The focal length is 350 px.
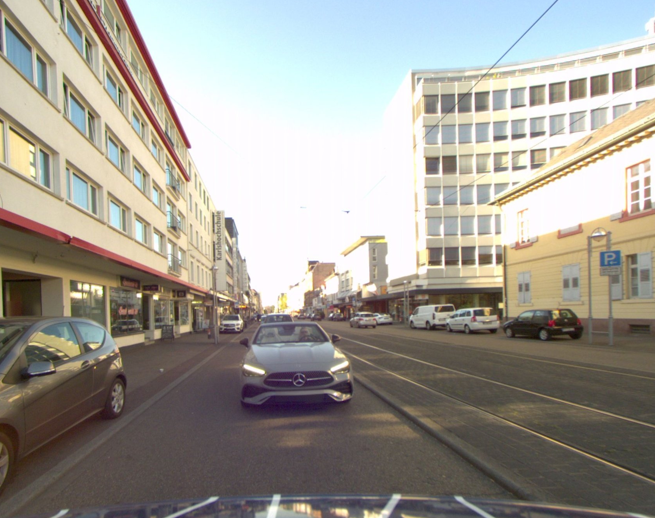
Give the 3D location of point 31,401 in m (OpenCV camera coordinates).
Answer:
(-2.92, 1.37, 2.97)

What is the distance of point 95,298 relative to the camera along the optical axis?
13.0 meters

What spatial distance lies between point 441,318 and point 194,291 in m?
18.4

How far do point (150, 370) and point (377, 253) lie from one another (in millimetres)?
52083

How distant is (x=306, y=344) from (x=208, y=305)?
25688 mm

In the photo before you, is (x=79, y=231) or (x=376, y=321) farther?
(x=376, y=321)

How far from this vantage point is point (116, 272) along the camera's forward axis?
41.0 feet

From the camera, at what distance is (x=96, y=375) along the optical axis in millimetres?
4290

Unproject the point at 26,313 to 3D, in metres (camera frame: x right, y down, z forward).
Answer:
(-10.20, 1.74, 10.64)

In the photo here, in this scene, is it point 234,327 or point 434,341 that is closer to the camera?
point 434,341

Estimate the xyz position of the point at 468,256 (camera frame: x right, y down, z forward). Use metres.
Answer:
(14.59, 0.00, 40.27)

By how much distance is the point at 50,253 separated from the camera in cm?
839

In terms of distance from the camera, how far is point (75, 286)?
12.9 metres

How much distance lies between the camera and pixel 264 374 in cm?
506

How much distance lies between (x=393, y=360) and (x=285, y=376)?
7035mm

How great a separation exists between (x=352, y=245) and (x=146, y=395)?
220 ft

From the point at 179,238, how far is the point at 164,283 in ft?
25.8

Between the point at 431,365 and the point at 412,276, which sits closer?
the point at 431,365

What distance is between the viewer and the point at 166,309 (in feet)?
71.3

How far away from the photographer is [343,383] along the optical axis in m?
5.37

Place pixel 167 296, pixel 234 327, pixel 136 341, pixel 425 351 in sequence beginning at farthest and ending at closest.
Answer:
pixel 234 327, pixel 167 296, pixel 136 341, pixel 425 351

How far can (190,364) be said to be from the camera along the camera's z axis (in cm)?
1125

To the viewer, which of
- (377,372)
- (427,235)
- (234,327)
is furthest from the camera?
(427,235)
